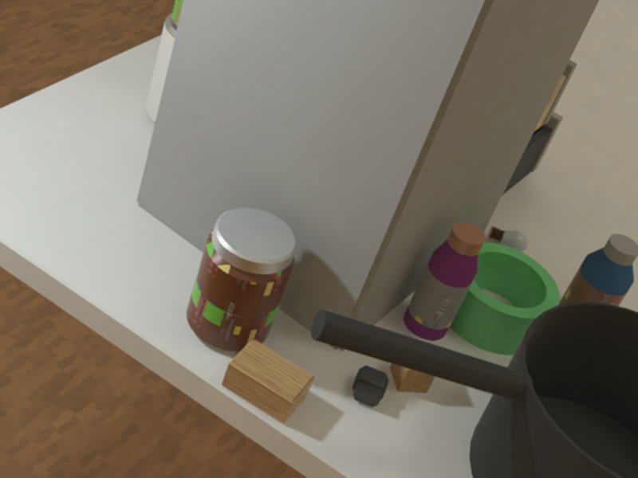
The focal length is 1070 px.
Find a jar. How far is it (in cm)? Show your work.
Position in the image: (241, 279)
Opposite edges: (218, 348), (264, 211)
Size in the image = √((264 − 218)² + (348 − 211)²) = 145 px
Physical size ≈ 11.8 cm
Distance = focal length × physical size ÷ size in the image = 1070 × 11.8 ÷ 145 = 87.1 cm
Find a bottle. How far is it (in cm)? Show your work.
Position in the image: (445, 283)
Opposite edges: (424, 270), (467, 291)
Size in the image = √((467 − 424)² + (291 − 270)²) = 48 px
Physical size ≈ 4.1 cm
Distance = focal length × physical size ÷ size in the image = 1070 × 4.1 ÷ 48 = 91.4 cm
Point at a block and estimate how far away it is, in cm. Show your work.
Position in the image: (267, 380)
Opposite edges: (233, 359), (301, 401)
Size in the image = √((301 − 233)² + (401 − 359)²) = 80 px
Physical size ≈ 6.3 cm
Distance = focal length × physical size ÷ size in the image = 1070 × 6.3 ÷ 80 = 84.3 cm
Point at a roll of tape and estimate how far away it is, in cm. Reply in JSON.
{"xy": [514, 286], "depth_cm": 103.6}
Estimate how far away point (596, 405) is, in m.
0.950
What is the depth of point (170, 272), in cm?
93.8
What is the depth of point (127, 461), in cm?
163.4
